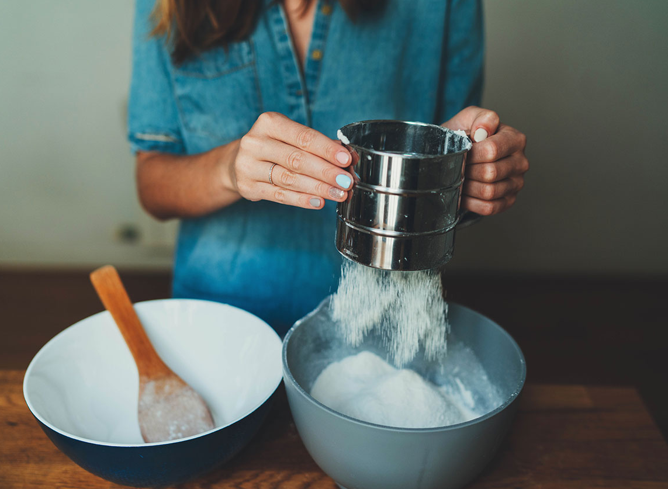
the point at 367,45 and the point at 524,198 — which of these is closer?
the point at 367,45

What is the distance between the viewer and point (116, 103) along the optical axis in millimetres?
2308

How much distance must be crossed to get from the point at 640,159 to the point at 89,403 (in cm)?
252

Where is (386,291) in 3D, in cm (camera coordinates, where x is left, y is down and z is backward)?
(-7, 6, -72)

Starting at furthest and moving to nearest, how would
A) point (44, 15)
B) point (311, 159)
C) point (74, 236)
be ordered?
point (74, 236) > point (44, 15) > point (311, 159)

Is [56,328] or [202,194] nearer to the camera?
[202,194]

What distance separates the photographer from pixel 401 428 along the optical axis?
557mm

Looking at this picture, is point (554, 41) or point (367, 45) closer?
point (367, 45)

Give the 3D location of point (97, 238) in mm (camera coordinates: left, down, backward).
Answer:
(1122, -28, -2582)

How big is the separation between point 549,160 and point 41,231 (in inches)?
93.6

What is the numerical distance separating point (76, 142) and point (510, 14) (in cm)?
191

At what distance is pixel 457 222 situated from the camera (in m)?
0.62

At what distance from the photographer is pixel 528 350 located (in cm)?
212

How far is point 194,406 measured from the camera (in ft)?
2.67

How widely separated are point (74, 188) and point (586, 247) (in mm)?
2431

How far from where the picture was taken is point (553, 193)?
2.52 meters

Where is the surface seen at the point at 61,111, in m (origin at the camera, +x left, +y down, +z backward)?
(1.16, -0.57, -2.32)

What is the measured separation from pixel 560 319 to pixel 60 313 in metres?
2.14

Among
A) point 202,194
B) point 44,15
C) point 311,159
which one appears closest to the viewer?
point 311,159

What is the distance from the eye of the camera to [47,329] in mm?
2215

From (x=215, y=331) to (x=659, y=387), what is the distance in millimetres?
1783

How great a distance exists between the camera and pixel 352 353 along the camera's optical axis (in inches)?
32.9

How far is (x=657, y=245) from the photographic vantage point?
8.65ft
